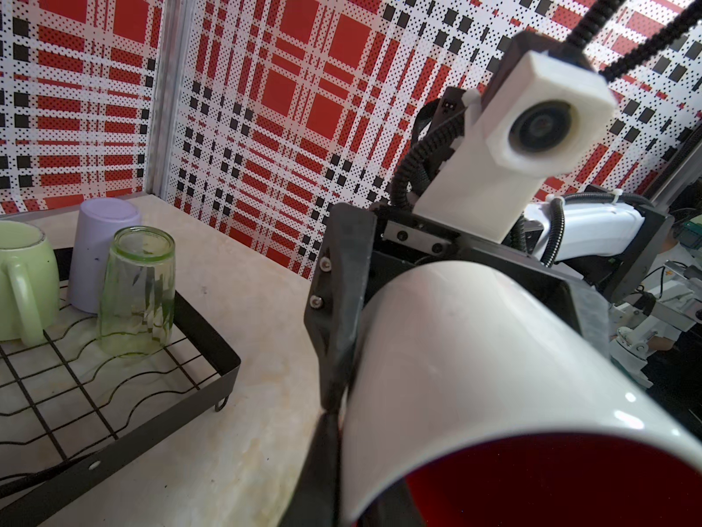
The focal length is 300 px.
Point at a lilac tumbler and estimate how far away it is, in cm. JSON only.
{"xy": [108, 214], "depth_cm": 36.7}
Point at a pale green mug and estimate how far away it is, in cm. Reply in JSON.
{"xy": [20, 312], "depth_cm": 30.1}
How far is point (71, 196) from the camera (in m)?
0.62
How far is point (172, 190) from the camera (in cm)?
80.2
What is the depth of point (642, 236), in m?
0.34
